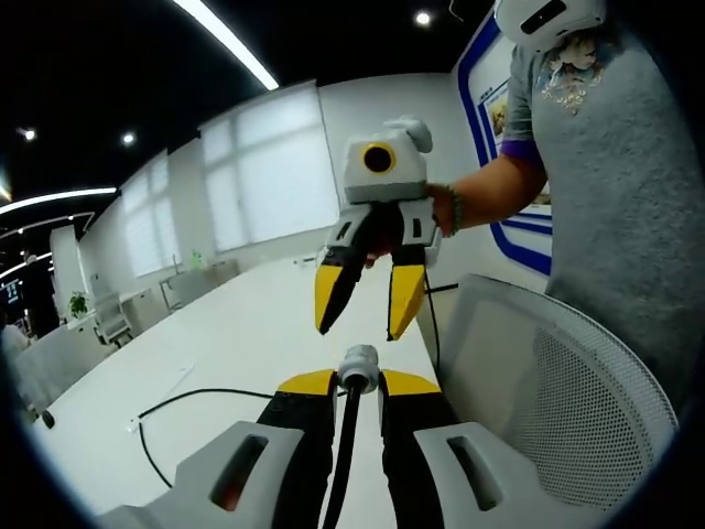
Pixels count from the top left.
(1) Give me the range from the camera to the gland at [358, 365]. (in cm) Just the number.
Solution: 11.4
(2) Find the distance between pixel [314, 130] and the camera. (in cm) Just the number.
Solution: 228.3
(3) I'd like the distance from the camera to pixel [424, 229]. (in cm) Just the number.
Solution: 18.2
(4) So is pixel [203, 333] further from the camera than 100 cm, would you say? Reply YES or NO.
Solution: NO
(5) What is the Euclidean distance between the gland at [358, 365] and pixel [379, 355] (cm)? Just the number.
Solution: 35.5
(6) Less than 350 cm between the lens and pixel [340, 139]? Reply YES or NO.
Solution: YES
